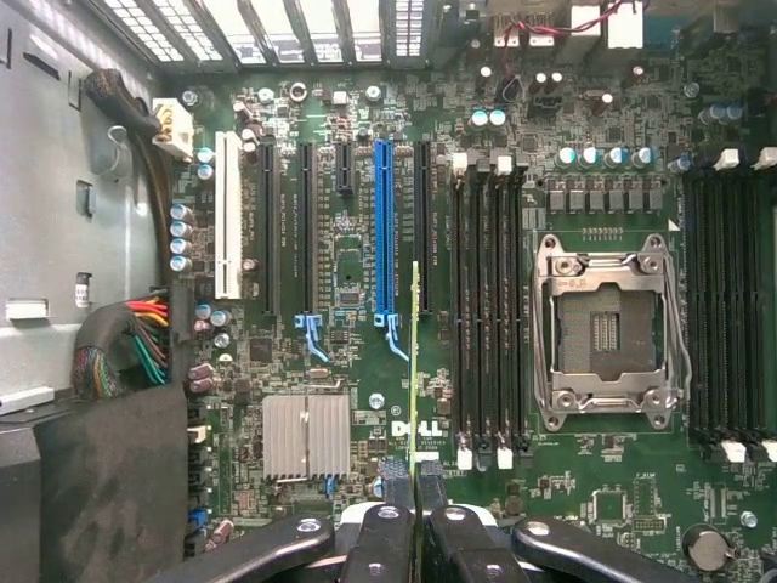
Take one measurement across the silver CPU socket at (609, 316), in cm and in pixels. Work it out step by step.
Actual size: about 8.5 cm
Edges: (609, 252), (611, 414)
Size in the image = sqrt((611 - 609)^2 + (414 - 252)^2) = 162 px
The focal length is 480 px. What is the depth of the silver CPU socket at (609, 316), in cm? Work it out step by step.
Distance = focal length * actual size / size in the image = 480 * 8.5 / 162 = 25.2 cm
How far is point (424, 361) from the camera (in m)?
0.26
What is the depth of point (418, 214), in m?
0.25
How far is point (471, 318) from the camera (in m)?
0.25
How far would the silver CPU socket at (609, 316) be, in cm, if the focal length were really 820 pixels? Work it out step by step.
Distance = focal length * actual size / size in the image = 820 * 8.5 / 162 = 43.0 cm
